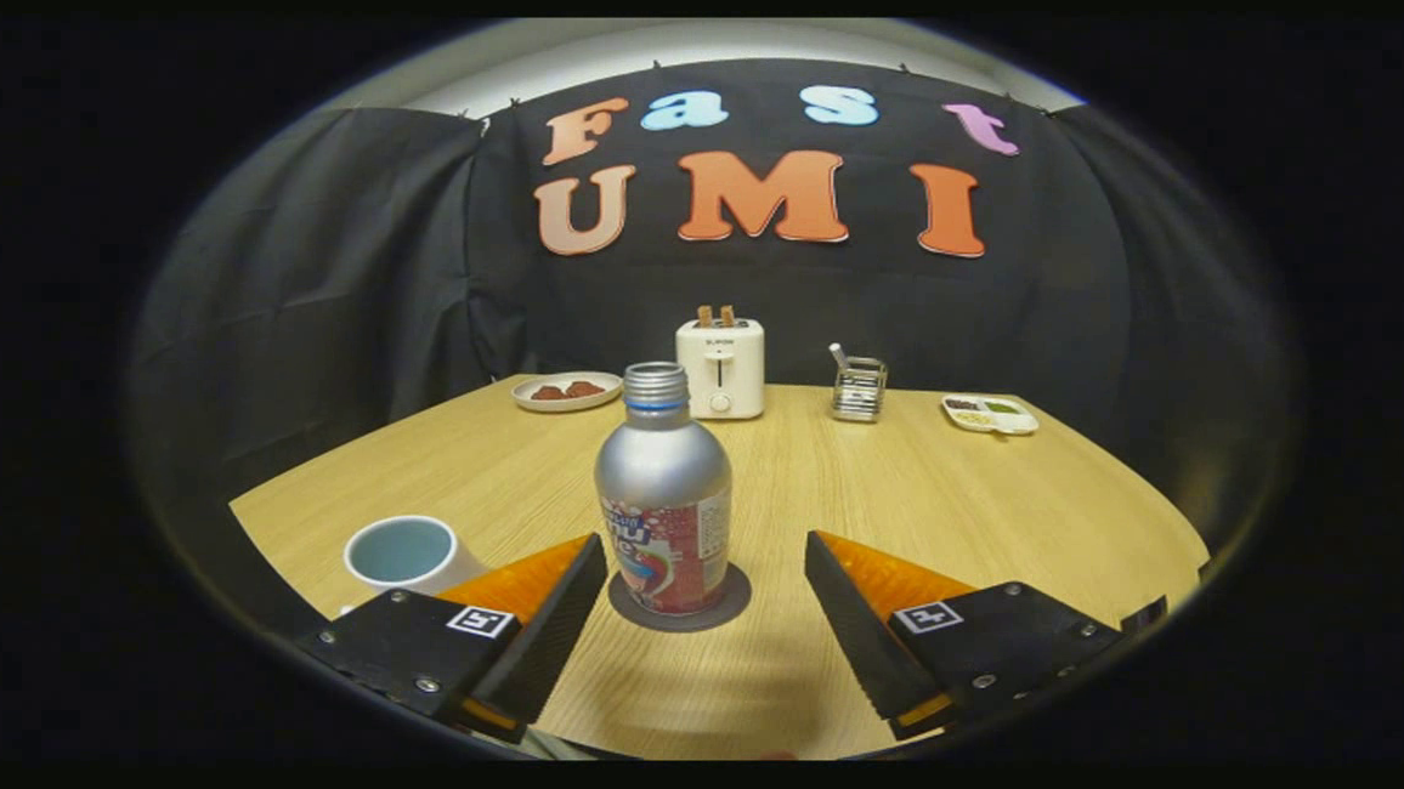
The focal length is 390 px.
Moving the bottle over to the cup requires a horizontal shift in the frame to the left.
Since the cup won't move, the dark round coaster at pixel <739, 591> must go to the left in the image to meet it.
depth from camera, the bottle vs the plate at pixel <582, 375>: closer
The answer for where the dark round coaster at pixel <739, 591> is vertically in the image relative to the plate at pixel <582, 375> is down.
The way the bottle must go, vertically in the frame, to land at the dark round coaster at pixel <739, 591> is down.
The depth of the dark round coaster at pixel <739, 591> relative to the plate at pixel <582, 375>, from the camera's perspective: closer.
Considering only the image's vertical axis, the way the cup lies from the plate at pixel <582, 375> is down.
